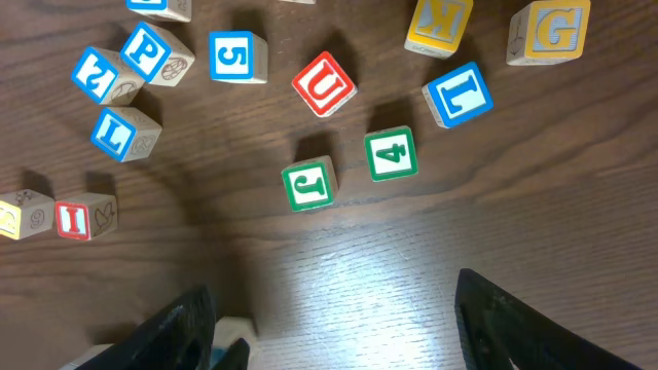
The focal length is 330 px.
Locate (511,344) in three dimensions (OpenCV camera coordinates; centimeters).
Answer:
(3.9, 3.4, 6.9)

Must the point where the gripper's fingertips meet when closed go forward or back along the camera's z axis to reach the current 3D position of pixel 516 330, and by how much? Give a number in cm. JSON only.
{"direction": "back", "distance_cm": 2.9}

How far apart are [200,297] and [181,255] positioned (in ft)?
0.729

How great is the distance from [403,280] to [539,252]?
99 mm

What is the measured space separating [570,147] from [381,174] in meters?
0.129

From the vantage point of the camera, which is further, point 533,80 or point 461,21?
point 533,80

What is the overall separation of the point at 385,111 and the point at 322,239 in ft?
0.358

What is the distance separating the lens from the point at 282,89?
0.803 feet

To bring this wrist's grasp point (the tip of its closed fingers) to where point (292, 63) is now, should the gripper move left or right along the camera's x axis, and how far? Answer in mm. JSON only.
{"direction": "left", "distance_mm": 24}

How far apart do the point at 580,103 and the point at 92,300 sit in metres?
0.434

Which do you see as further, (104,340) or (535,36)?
(104,340)

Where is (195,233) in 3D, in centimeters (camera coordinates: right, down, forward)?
(-11.0, 4.3, 28.2)

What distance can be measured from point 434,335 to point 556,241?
0.116 metres

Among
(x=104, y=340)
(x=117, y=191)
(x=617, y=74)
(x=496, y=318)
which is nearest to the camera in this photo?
(x=496, y=318)

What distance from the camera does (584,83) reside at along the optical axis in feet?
0.697

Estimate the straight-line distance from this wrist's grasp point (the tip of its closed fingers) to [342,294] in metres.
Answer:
0.185

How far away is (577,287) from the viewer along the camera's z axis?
9.39 inches

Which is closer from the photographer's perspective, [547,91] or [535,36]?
[535,36]

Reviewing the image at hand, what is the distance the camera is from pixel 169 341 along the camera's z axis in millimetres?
71

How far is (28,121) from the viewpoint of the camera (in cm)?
28.6

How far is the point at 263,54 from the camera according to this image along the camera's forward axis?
0.230 metres

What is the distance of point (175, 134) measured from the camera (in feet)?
0.872

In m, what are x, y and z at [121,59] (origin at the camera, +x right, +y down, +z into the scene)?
(-0.149, -0.091, 0.241)

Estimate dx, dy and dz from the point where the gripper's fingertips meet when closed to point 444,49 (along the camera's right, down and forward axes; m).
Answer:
(0.070, -0.113, 0.099)

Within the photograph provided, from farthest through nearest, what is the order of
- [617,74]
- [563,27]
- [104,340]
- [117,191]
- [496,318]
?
[104,340] > [117,191] > [617,74] > [563,27] > [496,318]

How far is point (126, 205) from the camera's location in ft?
0.942

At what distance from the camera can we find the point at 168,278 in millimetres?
295
